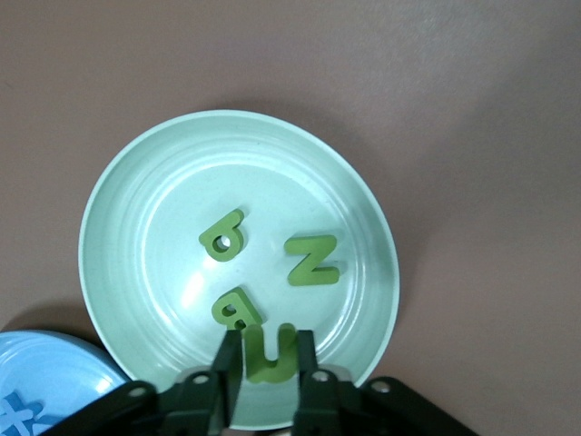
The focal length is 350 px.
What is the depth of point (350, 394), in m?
0.11
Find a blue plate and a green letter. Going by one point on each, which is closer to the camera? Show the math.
Blue plate: at (53, 372), depth ≈ 27.2 cm
Green letter: at (318, 247), depth ≈ 21.2 cm
Compare the depths: 21.2 < 27.2
Closer: green letter
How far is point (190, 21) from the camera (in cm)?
21.1
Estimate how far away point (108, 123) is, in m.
0.23
